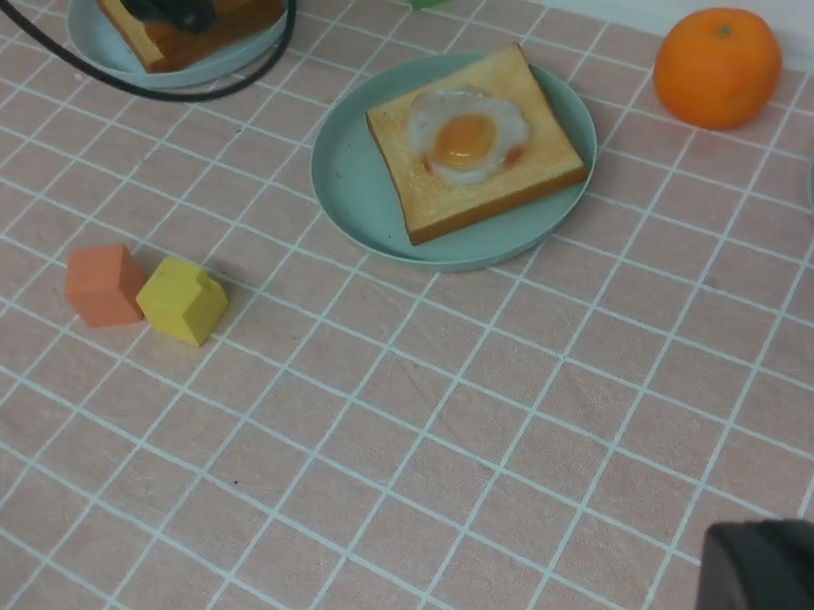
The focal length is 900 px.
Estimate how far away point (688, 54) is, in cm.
55.4
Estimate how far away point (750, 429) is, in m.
0.477
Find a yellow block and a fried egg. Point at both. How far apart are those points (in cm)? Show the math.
Yellow block: at (180, 299), depth ~ 53.2 cm
Fried egg: at (467, 125), depth ~ 56.5 cm
Offset in the image plane ~ 20.5 cm
Depth offset = 56.5 - 53.2 = 3.3 cm
Total distance = sqrt(offset in the image plane**2 + depth offset**2) = sqrt(20.5**2 + 3.3**2) = 20.8 cm
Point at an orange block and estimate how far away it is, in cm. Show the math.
Location: (105, 279)
Opposite edges: (100, 246), (110, 326)
Size in the image = sqrt((110 - 100)**2 + (326 - 246)**2) = 81 px
True size ~ 5.0 cm
Depth = focal length * true size / size in the image = 900 * 5.0 / 81 = 55.6 cm
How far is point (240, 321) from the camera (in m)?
0.563
